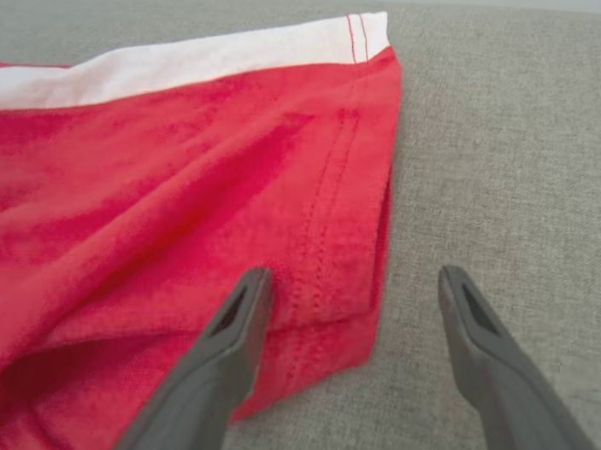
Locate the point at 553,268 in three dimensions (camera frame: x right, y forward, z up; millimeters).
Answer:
(73, 113, -13)

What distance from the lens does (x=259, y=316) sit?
0.096 meters

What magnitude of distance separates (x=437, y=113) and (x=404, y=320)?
0.285 ft

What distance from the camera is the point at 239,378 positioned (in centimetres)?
8.4

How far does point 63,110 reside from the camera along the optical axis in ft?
0.613

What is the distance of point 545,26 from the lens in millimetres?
186

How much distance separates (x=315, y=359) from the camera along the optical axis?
111 mm

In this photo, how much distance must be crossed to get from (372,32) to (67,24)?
0.608ft

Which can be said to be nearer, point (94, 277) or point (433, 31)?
point (94, 277)

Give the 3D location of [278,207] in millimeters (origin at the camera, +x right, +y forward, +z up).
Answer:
(-6, 129, 5)

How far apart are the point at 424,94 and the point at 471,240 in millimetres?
73

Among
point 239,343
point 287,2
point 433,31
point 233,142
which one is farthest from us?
point 287,2

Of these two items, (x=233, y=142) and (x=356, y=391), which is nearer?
(x=356, y=391)

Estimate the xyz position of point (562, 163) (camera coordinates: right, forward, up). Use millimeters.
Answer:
(90, 134, 21)

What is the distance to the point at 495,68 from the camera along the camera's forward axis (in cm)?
17.0

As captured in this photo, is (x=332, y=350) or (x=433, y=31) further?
(x=433, y=31)

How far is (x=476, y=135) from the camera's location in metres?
0.149

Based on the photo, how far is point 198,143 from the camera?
0.157 meters

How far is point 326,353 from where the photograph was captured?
11.1 cm

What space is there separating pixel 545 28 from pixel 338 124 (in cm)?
12.4

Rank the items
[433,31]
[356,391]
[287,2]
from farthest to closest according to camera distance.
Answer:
[287,2] > [433,31] > [356,391]

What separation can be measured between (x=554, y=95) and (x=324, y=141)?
9.6cm

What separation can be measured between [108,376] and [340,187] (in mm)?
82
